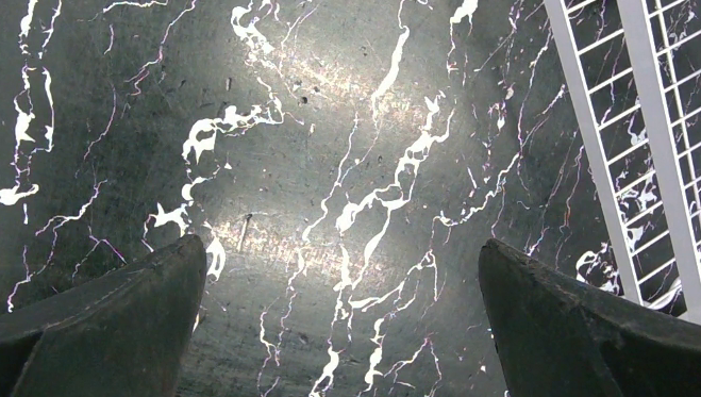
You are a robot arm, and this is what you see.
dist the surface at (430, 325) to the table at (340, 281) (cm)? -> 8.3 cm.
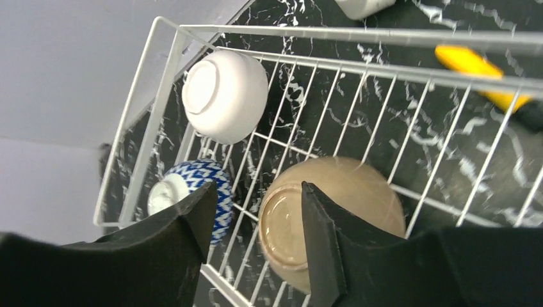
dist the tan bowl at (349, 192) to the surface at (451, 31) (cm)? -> 18.4 cm.
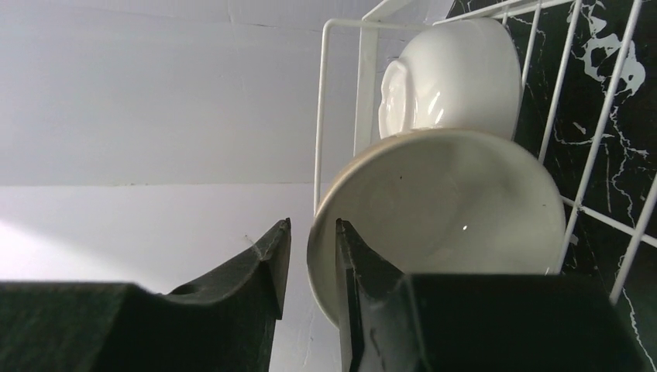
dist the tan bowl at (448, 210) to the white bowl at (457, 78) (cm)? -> 7.1 cm.
